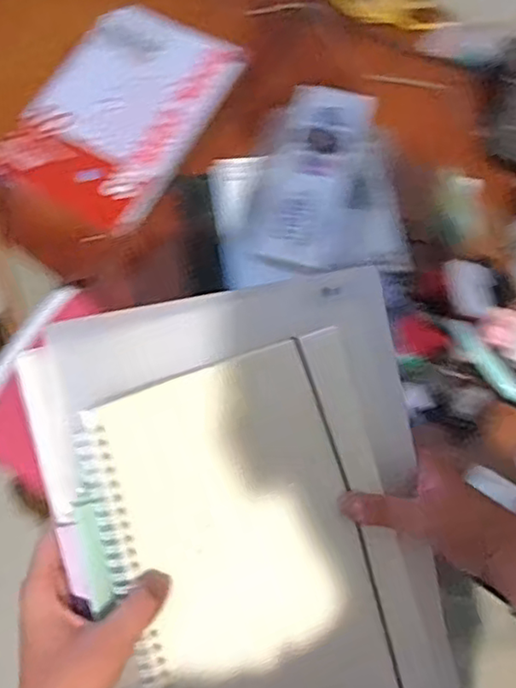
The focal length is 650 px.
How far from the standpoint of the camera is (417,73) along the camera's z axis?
89.9 centimetres

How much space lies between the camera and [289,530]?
0.441 metres

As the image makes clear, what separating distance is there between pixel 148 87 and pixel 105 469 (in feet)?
2.301

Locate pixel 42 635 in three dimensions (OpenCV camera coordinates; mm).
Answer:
(-121, 162, 385)

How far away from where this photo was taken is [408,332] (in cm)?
81.1

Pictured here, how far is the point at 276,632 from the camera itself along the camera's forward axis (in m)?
0.438

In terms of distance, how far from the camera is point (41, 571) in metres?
0.399

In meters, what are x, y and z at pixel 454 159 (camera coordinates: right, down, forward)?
(0.280, -0.264, 0.903)

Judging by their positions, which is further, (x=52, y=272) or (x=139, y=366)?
(x=52, y=272)

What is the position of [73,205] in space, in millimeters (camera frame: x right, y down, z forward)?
(-251, -189, 873)

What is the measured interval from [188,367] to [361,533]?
0.164 metres

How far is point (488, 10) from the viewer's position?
90.6cm

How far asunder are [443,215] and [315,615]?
1.659 feet

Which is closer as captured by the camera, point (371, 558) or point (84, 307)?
point (371, 558)

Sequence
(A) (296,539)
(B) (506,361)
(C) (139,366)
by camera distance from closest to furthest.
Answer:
(C) (139,366) → (A) (296,539) → (B) (506,361)

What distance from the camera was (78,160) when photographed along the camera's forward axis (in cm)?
89.3

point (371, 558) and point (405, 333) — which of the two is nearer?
point (371, 558)

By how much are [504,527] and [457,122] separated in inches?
25.04

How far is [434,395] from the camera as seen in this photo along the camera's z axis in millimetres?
775

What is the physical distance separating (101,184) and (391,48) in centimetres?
46.1

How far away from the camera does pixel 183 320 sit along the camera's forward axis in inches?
16.26

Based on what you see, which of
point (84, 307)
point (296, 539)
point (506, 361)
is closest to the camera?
point (296, 539)

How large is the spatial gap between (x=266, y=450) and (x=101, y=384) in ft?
0.381
